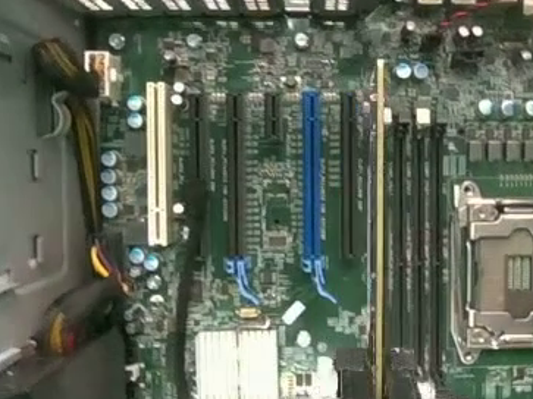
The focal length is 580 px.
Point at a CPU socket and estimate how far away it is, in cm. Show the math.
Position in the image: (517, 248)
Edge pixels: (517, 199), (520, 348)
Size in pixels = sqrt((520 - 517)^2 + (348 - 199)^2) = 149 px
Real size ≈ 8.5 cm
Depth = focal length * real size / size in pixels = 580 * 8.5 / 149 = 33.1 cm
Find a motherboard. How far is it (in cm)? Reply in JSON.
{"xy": [524, 277], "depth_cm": 32.7}
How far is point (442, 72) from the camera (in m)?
0.324
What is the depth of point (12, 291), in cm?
24.0
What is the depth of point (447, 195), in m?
0.325
